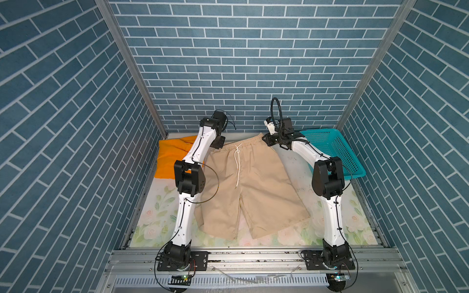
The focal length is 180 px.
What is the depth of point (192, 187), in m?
0.641
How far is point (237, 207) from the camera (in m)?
0.883
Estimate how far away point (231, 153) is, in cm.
102.1
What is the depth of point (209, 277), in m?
0.718
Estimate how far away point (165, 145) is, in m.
1.119
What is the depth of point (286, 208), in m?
0.916
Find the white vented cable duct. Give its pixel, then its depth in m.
(205, 280), 0.712 m
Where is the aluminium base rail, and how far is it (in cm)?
(229, 270), 73.8 cm
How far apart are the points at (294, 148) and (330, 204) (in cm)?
26.1
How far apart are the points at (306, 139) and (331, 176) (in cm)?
20.5
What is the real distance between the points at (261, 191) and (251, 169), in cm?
13.6
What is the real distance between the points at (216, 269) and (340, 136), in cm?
97.7
